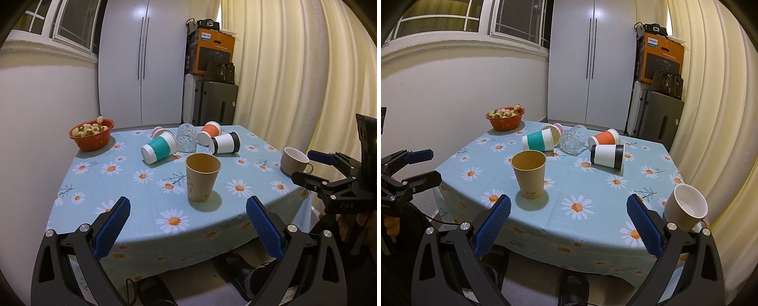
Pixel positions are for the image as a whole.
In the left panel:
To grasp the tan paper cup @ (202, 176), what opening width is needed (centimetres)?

Something like 5.7 cm.

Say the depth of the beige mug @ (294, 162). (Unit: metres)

Somewhere near 0.358 m.

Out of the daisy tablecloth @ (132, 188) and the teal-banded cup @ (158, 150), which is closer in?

Should be the daisy tablecloth.

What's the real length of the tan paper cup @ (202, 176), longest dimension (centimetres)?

I'd guess 10.3 cm.

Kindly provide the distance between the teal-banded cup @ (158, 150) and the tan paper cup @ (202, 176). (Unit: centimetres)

Straight line: 17.9 cm.

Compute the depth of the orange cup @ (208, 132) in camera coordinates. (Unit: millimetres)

Maybe 508 mm.

